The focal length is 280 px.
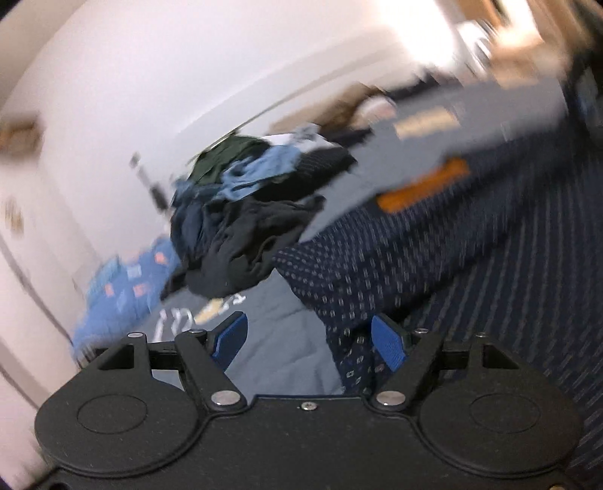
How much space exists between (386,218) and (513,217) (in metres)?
0.16

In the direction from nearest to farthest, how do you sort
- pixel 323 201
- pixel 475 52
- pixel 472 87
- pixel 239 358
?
1. pixel 239 358
2. pixel 323 201
3. pixel 472 87
4. pixel 475 52

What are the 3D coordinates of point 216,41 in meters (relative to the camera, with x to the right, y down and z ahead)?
(-0.576, -1.286, 1.335)

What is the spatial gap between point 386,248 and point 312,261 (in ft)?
0.30

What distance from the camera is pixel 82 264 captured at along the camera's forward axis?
1.62 m

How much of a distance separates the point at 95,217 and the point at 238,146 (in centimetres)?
164.3

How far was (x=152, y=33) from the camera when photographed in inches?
48.49

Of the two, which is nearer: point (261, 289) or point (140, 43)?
point (261, 289)

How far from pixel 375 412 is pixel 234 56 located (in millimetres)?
1863

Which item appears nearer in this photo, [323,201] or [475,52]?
[323,201]

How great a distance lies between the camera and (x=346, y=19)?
133.7 cm

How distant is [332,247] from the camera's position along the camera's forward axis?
339 millimetres

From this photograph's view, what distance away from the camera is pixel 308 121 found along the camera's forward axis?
1.22 metres

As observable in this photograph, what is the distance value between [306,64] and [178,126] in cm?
88.3

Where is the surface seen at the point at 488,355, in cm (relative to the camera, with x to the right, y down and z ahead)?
(6.4, 3.8, 8.1)

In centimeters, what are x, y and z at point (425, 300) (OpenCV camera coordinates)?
(9.4, 4.2, 21.4)

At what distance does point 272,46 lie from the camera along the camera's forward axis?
1.39 meters

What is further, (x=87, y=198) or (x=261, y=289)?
(x=87, y=198)

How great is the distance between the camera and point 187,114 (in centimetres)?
151.2

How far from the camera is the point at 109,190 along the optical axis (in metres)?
1.65

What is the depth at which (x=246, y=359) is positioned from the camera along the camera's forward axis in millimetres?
286

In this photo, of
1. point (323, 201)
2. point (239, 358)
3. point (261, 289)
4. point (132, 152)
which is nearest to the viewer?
point (239, 358)

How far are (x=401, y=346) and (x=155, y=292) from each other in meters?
0.75
